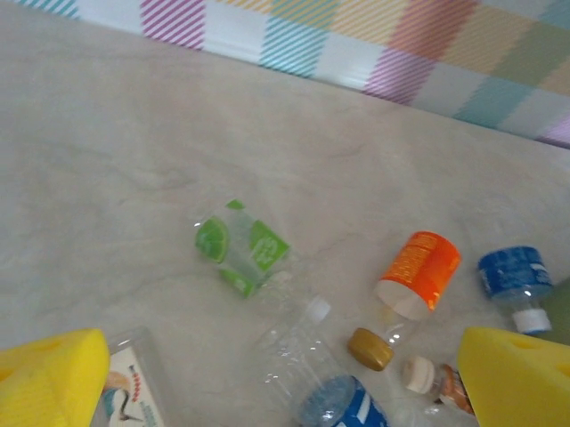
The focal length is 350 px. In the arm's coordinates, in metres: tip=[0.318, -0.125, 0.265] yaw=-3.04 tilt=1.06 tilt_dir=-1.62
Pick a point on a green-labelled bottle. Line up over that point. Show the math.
Green-labelled bottle: at (241, 245)
Where the gripper would land: (203, 414)
Gap right in the image ≈ 0.014 m
Gap up in the image ≈ 0.130 m
Image right, in the arm's axes = (cos(yaw), sin(yaw)) = (cos(-3.04), sin(-3.04)) = (-0.995, -0.101)
Image up, in the arm's axes = (-sin(yaw), cos(yaw)) = (0.101, -0.995)
Move = gap right × image right + gap up × image up = 0.014 × (-0.995, -0.101) + 0.130 × (0.101, -0.995) = (-0.001, -0.131) m
Target = tip + move = (0.318, -0.125) + (-0.001, -0.131) = (0.317, -0.256) m
Distance to move = √((-0.001)² + (-0.131)²) = 0.131 m
Lined up before moving (within 0.02 m)? 0.131 ≥ 0.02, so no
